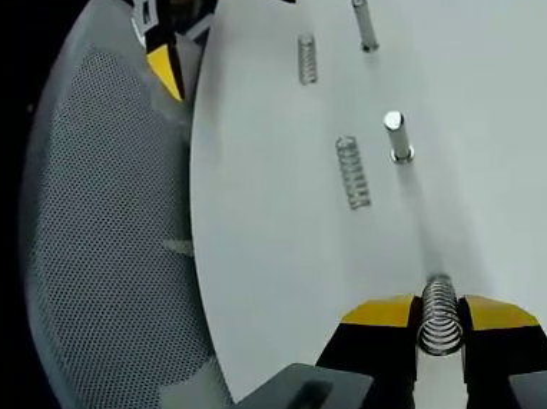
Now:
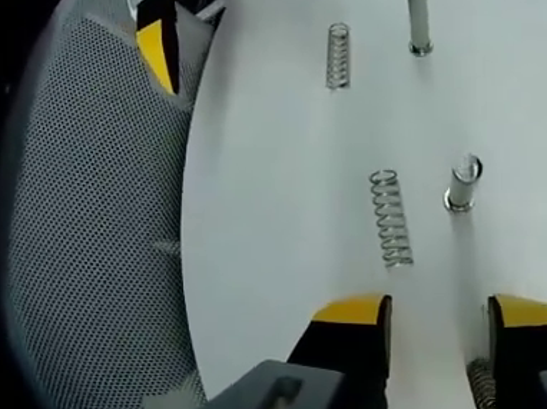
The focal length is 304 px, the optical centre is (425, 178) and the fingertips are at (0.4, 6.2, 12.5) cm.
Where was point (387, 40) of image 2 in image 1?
[344, 43]
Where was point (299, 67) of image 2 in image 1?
[277, 71]
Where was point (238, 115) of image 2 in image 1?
[232, 116]
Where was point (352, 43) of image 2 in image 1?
[317, 48]
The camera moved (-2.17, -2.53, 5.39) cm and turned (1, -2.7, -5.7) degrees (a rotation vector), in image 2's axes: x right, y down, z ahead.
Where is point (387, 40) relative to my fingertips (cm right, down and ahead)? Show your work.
Same point in image 1: (344, 43)
Lens distortion: too large to triangulate
Depth by eye: about 21.9 cm
Right of the camera: about -3.0 cm
Down from the camera: about -10.7 cm
Offset = (right, down, depth) - fingertips = (-3.0, -10.7, 21.9) - (0.4, 6.2, 12.5) = (-3.4, -16.9, 9.4) cm
Is that point where the fingertips would close? no
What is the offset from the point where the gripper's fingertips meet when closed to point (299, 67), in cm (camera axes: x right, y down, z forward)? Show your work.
Same point in image 1: (277, 71)
Lens distortion: too large to triangulate
Depth by eye: about 21.1 cm
Right of the camera: about -9.8 cm
Down from the camera: about -8.6 cm
Offset = (right, down, depth) - fingertips = (-9.8, -8.6, 21.1) - (0.4, 6.2, 12.5) = (-10.2, -14.8, 8.6) cm
Is that point where the fingertips would close? no
